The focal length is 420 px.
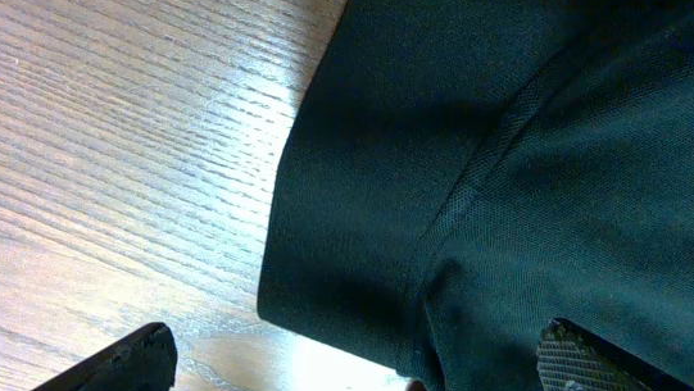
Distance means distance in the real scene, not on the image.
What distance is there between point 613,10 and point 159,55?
14.3 cm

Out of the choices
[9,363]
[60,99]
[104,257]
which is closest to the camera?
[60,99]

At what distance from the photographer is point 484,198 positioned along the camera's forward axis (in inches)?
6.01

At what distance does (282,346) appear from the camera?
201 mm

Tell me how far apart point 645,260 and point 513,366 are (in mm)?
74

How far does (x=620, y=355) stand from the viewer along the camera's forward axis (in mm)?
75

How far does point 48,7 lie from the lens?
0.135m

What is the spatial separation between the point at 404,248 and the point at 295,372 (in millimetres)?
94

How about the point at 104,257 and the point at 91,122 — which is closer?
the point at 91,122

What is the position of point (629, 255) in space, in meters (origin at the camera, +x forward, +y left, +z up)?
(0.157, -0.109, -0.023)

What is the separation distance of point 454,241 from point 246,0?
11.2cm

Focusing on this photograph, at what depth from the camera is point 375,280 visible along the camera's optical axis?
0.578 feet

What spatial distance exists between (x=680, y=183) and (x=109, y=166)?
211 millimetres

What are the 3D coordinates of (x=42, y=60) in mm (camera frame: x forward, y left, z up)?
(144, 104, 46)

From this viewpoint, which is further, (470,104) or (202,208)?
(202,208)

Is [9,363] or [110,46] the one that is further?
[9,363]

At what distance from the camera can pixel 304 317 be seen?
18.9 centimetres

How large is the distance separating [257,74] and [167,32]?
3.1cm

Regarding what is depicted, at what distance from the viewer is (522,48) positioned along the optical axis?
128 mm

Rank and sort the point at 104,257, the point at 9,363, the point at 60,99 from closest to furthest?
1. the point at 60,99
2. the point at 104,257
3. the point at 9,363

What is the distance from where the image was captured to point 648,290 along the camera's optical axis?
16.3 cm

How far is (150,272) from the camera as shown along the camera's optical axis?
0.609ft

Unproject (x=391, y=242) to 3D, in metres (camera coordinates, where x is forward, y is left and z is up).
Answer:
(0.167, -0.018, -0.019)
